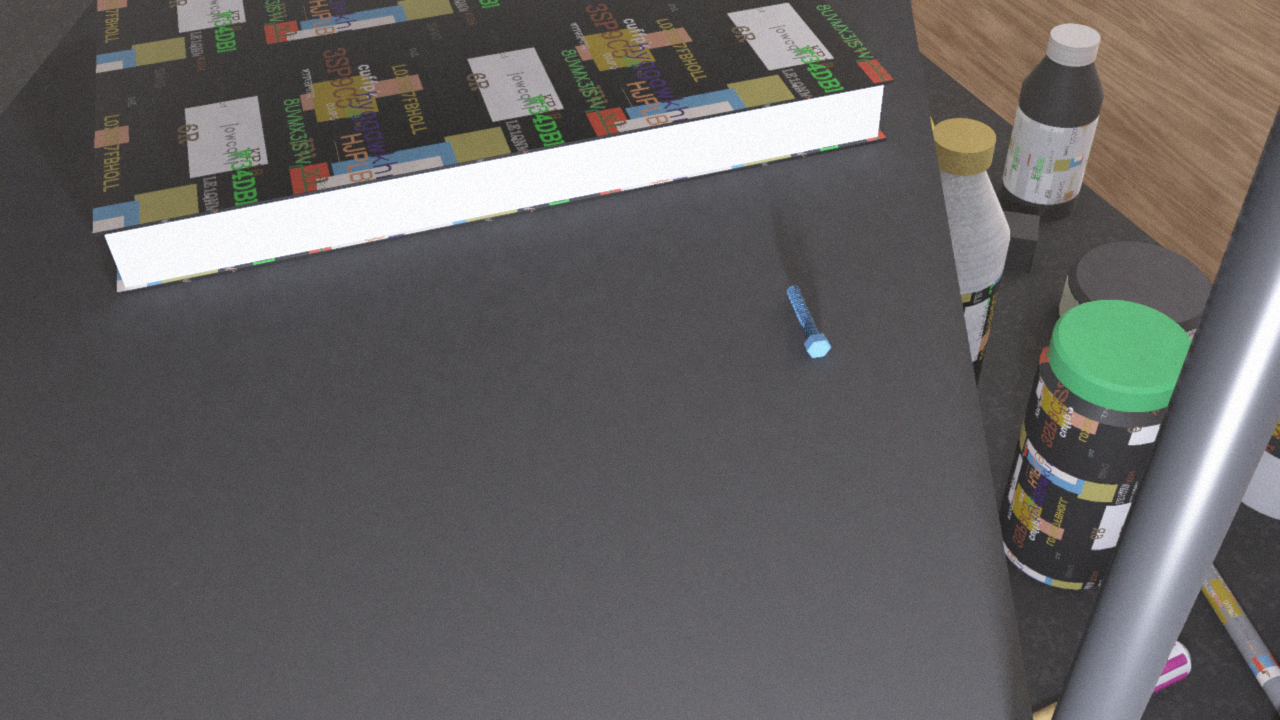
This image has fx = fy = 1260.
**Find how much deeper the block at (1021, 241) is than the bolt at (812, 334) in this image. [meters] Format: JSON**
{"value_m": 0.523}

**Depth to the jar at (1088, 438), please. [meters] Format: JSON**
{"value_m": 0.558}

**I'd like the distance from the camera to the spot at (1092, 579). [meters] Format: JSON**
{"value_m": 0.622}

